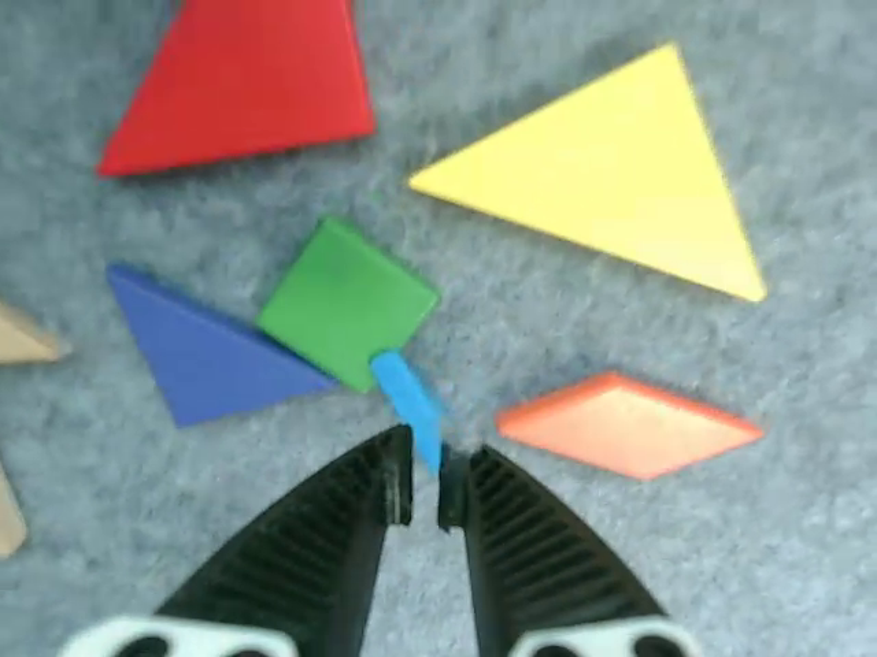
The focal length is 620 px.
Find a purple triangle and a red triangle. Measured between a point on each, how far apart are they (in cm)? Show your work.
Purple triangle: at (217, 368), depth: about 16.5 cm
Red triangle: at (251, 75), depth: about 14.2 cm
Gap in the image plane: about 7.1 cm
Depth gap = 16.5 - 14.2 = 2.3 cm
Straight-line distance = sqrt(gap in the image plane^2 + depth gap^2) = sqrt(7.1^2 + 2.3^2) = 7.5 cm
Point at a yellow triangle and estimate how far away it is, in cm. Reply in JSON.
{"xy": [610, 170], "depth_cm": 15.0}
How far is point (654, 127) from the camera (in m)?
0.15
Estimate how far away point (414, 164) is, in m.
0.16
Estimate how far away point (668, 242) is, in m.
0.15
